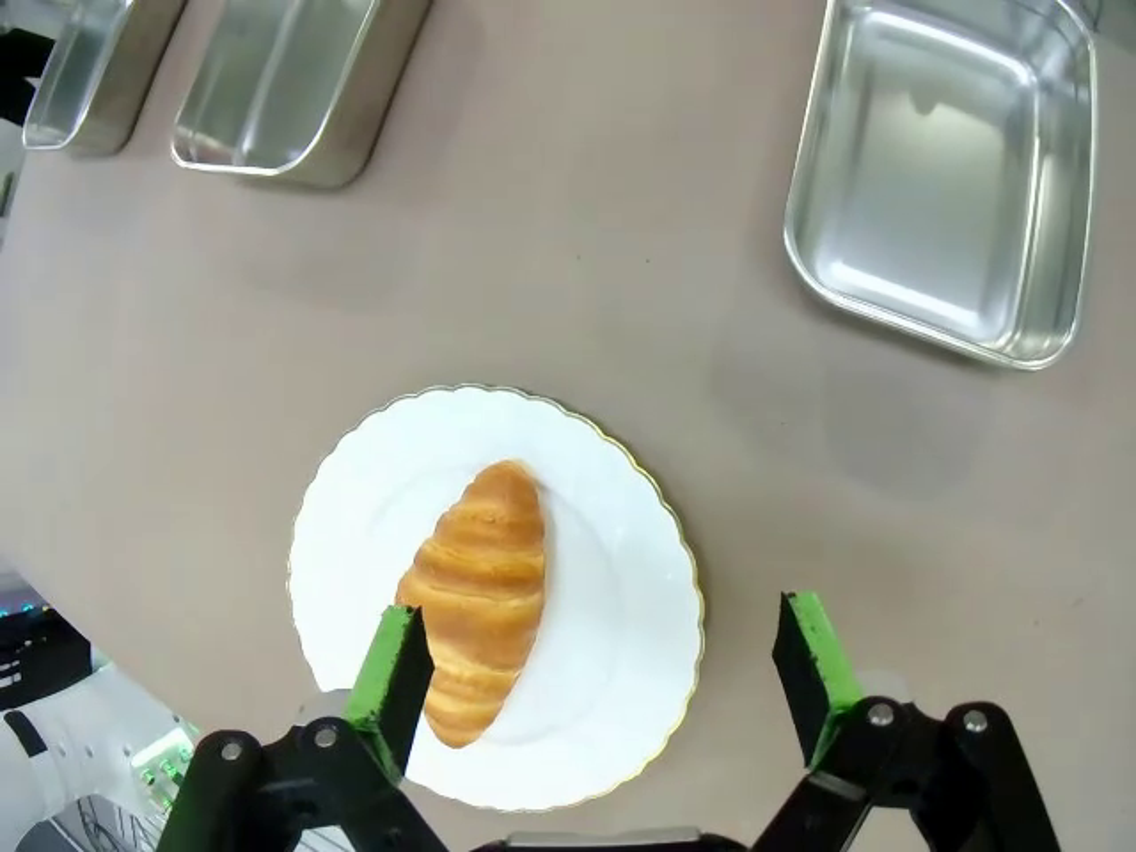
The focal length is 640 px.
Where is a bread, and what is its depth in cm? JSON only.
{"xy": [474, 599], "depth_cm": 27.4}
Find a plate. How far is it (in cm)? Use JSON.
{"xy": [604, 567], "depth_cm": 28.0}
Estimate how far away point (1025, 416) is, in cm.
23.7
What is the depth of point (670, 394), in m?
0.281
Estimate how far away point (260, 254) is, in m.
0.341
